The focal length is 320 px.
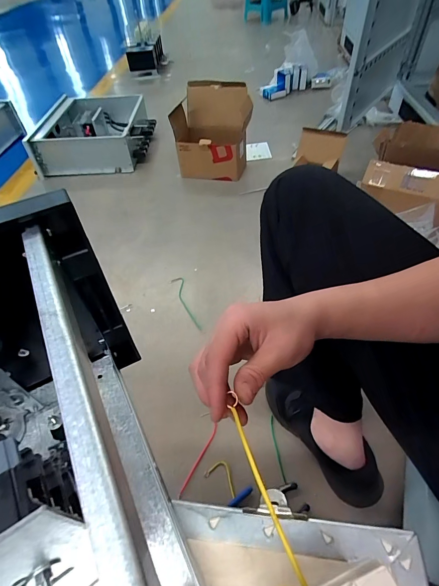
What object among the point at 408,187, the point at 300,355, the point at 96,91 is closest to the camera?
the point at 300,355

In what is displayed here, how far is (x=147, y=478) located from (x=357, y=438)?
44.9cm

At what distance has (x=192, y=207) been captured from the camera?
1.29m

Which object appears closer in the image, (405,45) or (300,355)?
(300,355)

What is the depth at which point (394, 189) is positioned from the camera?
36.23 inches

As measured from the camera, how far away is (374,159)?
961 mm

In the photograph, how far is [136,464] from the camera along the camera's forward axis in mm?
261

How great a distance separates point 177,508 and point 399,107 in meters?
1.97

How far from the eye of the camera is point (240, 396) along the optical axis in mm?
253

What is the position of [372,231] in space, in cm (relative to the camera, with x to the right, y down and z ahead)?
(20.9, -8.4, 44.5)

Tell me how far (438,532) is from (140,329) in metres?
0.76

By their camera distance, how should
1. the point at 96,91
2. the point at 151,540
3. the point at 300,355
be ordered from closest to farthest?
the point at 151,540, the point at 300,355, the point at 96,91

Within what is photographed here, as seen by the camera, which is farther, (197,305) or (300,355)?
(197,305)

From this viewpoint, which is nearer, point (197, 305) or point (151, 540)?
point (151, 540)

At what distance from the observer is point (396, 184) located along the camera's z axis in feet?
3.02

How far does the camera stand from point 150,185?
1429 millimetres

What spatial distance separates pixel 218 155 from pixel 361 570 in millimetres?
1390

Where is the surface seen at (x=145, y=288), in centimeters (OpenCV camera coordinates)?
(-23.6, -1.4, 103.8)

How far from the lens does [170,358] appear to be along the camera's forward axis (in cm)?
85.9

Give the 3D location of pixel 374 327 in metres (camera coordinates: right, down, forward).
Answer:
(0.160, 0.035, 0.336)

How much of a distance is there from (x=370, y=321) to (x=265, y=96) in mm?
2110

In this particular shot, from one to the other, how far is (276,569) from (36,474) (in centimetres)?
17.1

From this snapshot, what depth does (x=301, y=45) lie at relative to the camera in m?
2.00
